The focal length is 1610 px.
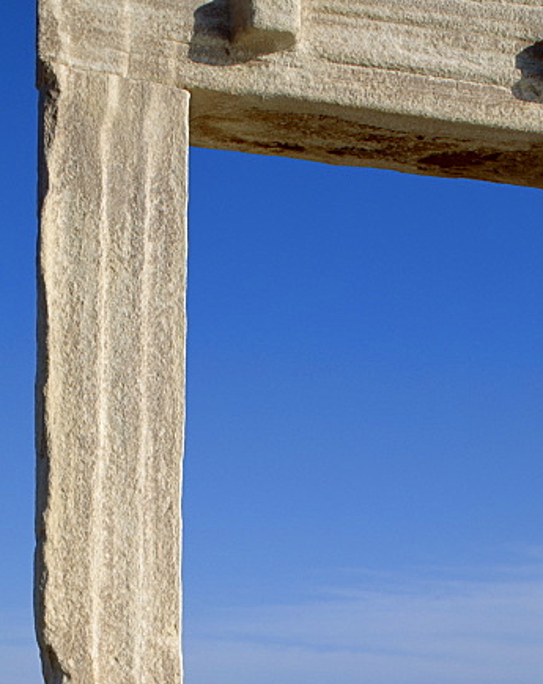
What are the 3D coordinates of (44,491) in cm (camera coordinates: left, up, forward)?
(99, -66, 710)

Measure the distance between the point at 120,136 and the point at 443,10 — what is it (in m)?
1.76

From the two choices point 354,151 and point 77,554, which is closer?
point 77,554

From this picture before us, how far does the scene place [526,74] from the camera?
8003 mm

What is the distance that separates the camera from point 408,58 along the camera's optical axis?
7823mm

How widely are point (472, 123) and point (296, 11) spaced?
1021 millimetres

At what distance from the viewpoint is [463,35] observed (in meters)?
7.96

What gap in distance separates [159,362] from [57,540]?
0.92m

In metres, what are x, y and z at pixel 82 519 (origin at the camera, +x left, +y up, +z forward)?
(0.82, -0.78, 7.06)

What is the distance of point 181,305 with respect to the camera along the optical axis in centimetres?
737

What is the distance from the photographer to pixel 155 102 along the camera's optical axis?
749 cm

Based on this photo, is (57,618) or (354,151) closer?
(57,618)

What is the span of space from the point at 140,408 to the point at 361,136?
1.90 m

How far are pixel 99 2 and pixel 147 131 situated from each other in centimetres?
63

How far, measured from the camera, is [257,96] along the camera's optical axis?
25.0ft

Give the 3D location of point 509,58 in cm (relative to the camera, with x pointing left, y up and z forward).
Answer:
(-117, 140, 799)

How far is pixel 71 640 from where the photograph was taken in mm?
6978

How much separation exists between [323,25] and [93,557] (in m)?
2.74

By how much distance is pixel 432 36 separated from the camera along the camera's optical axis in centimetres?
790

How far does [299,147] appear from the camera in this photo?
8.33 metres
